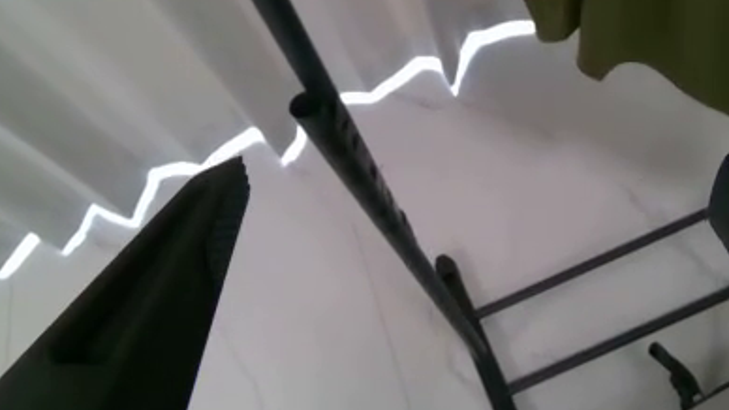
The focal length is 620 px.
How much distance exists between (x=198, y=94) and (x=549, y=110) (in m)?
0.737

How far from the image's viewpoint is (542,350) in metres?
1.017

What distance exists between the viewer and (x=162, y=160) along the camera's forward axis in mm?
1458

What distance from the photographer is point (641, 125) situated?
1152mm

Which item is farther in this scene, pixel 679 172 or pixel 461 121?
pixel 461 121

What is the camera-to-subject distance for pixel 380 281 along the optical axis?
46.44 inches

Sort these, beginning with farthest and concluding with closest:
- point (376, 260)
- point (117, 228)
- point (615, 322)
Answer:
point (117, 228)
point (376, 260)
point (615, 322)

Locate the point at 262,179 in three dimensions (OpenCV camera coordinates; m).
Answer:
(-0.222, -0.056, 1.382)

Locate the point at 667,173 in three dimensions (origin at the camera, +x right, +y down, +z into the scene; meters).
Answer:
(0.571, -0.058, 1.091)

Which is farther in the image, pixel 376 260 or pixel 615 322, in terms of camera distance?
pixel 376 260

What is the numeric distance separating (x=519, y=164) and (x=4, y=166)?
3.398 ft

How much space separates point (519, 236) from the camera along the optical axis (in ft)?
3.706

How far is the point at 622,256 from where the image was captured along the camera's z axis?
3.431 ft

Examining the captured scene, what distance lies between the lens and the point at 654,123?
114.6 cm

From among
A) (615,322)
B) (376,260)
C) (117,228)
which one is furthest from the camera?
(117,228)

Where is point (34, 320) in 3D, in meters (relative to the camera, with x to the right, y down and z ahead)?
(-0.709, 0.250, 1.398)

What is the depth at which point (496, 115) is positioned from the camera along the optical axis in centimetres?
127.0

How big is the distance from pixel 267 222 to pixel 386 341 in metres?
0.384

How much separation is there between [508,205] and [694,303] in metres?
0.374

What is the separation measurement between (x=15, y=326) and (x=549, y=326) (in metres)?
1.136

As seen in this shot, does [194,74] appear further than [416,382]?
Yes

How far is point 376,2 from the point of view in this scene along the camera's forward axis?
123.2cm

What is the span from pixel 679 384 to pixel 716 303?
0.506ft
